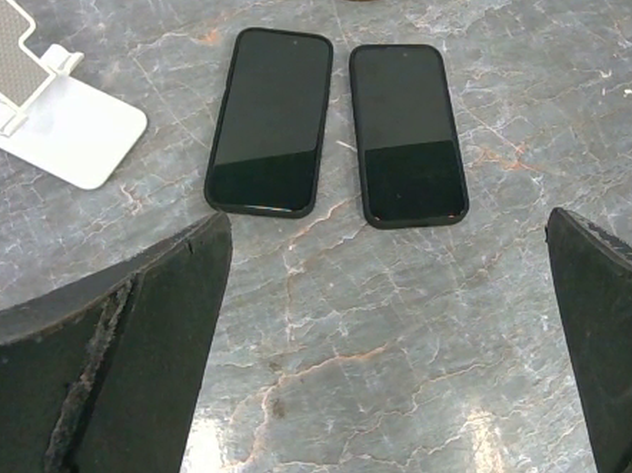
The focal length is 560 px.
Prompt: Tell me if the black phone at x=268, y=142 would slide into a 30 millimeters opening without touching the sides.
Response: nope

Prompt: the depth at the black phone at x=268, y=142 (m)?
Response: 0.396 meters.

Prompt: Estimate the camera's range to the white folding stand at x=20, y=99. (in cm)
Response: 33.9 centimeters from the camera.

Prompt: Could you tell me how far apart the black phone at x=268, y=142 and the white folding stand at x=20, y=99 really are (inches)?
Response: 6.0 inches

